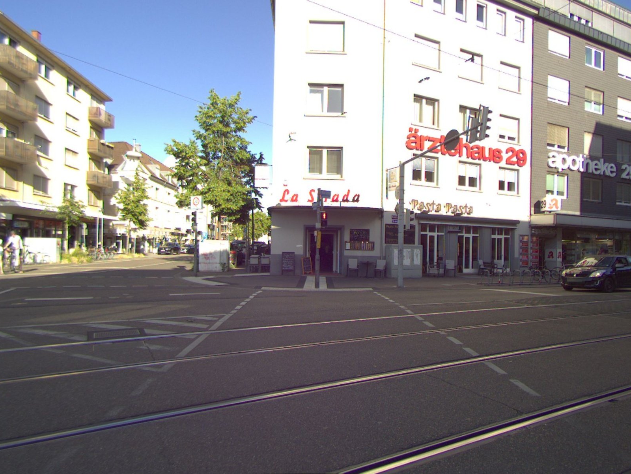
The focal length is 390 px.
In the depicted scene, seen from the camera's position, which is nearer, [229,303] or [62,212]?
[229,303]

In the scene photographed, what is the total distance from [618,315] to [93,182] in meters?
43.1

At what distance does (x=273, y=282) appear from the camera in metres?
15.6

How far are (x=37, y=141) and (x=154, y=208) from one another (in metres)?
26.4

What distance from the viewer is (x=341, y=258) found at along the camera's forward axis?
19685 mm

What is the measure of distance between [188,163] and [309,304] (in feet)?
54.1

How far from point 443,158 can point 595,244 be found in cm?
1559

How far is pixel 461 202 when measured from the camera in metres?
22.4

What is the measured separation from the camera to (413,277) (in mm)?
19392

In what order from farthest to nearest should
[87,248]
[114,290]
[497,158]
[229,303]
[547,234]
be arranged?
[87,248], [547,234], [497,158], [114,290], [229,303]

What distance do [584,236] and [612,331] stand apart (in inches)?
1023

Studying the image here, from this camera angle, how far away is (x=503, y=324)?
7646 millimetres

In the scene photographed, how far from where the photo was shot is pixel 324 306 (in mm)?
9245

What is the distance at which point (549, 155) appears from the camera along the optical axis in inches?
1009

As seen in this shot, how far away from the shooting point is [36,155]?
3103 cm

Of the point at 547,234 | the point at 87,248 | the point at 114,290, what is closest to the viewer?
the point at 114,290

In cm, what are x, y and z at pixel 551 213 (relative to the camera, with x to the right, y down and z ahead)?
(1421, -137, 2360)

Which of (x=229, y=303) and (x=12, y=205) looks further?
(x=12, y=205)

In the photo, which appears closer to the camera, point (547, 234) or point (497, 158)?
point (497, 158)

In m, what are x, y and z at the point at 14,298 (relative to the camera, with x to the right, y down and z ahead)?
(-7.48, 1.47, 9.54)

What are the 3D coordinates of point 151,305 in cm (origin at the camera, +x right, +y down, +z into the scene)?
(-380, 153, 893)

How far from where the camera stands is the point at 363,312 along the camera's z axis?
336 inches

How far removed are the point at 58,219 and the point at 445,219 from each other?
3227cm
